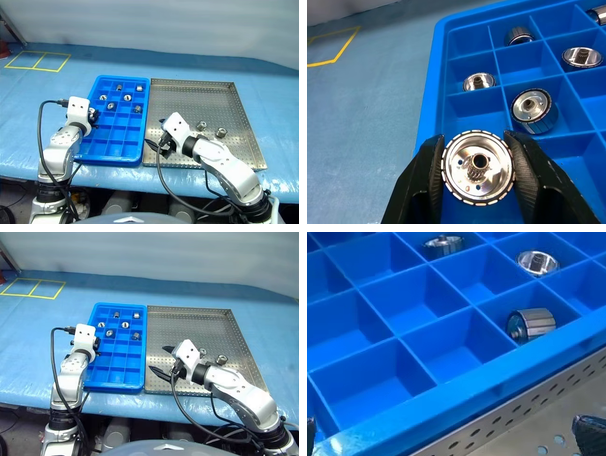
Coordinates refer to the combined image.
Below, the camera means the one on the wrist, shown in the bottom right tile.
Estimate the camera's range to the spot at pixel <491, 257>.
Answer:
12.7 inches
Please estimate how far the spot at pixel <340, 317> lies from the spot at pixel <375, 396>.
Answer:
2.5 inches
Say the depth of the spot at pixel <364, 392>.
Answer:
9.4 inches
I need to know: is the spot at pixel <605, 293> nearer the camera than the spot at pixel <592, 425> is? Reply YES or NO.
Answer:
NO
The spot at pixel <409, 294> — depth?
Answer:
11.4 inches
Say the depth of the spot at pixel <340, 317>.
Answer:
10.2 inches
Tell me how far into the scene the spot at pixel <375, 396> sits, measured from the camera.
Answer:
9.3 inches
